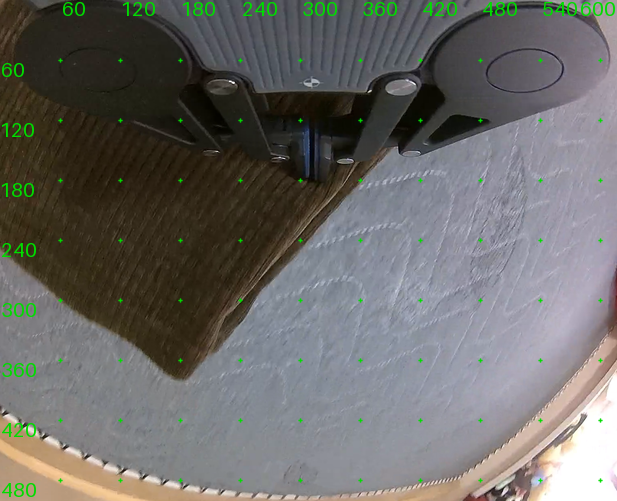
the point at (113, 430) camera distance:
24 cm
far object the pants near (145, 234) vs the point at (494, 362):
the point at (494, 362)
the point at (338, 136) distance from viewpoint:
9 cm
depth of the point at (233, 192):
13 cm
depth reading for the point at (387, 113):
7 cm
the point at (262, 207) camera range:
13 cm
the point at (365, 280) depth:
23 cm
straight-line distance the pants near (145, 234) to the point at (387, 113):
12 cm
